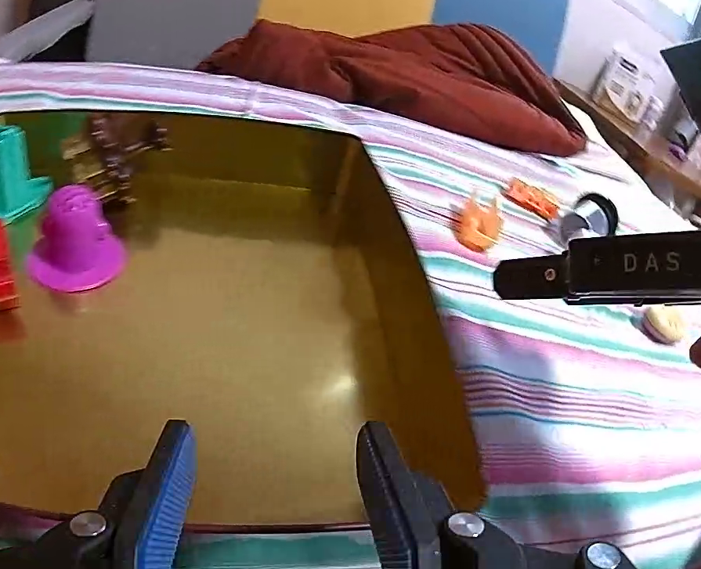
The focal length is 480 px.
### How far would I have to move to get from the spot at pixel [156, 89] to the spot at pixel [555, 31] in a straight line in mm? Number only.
1060

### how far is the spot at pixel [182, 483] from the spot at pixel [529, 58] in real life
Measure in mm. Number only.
799

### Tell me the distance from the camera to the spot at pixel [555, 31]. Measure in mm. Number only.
1051

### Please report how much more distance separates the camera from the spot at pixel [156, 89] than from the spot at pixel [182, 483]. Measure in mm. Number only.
357

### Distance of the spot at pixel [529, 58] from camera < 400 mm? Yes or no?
no

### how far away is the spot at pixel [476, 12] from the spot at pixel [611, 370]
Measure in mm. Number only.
980

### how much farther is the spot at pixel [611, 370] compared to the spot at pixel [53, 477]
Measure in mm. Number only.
162

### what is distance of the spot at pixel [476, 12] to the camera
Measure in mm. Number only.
990

